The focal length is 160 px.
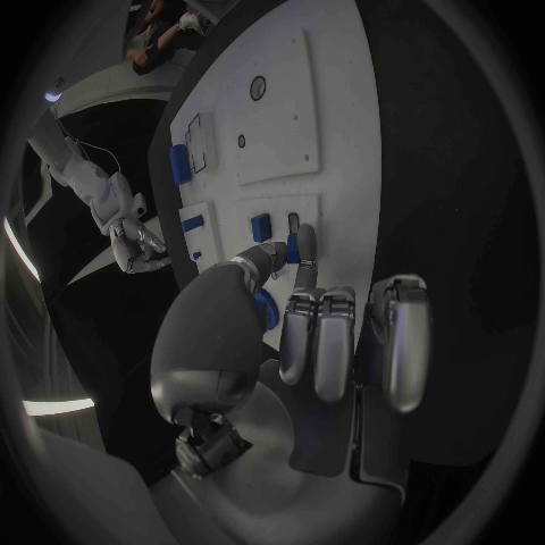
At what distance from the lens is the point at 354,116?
8.4cm

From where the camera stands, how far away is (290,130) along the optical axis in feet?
0.364

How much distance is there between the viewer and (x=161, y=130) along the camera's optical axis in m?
0.289

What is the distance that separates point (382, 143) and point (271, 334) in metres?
0.252

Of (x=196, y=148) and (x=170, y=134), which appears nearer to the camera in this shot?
(x=196, y=148)

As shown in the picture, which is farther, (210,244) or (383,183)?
(210,244)

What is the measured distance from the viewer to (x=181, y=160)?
21.9cm

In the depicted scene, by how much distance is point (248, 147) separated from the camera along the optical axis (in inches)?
5.64

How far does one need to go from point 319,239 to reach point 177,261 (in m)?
0.529

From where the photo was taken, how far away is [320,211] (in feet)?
0.429

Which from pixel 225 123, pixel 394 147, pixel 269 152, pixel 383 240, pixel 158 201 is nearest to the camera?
pixel 394 147

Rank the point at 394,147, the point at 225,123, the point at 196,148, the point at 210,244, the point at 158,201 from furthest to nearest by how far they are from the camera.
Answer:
the point at 158,201, the point at 210,244, the point at 196,148, the point at 225,123, the point at 394,147

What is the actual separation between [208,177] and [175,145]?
0.310 ft

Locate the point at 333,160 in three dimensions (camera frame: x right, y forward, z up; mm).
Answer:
(47, 108, 73)

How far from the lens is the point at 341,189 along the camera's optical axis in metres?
0.113

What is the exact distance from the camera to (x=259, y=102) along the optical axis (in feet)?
0.379

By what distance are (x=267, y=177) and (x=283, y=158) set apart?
0.024 meters

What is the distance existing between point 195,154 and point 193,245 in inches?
6.41

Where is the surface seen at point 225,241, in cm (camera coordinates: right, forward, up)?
(-8.3, 24.6, 4.2)

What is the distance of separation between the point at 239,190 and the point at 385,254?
17.4 cm

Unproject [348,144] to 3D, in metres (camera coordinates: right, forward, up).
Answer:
(0.056, 0.096, 0.079)

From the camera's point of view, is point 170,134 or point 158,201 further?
point 158,201

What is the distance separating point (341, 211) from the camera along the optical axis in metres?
0.121
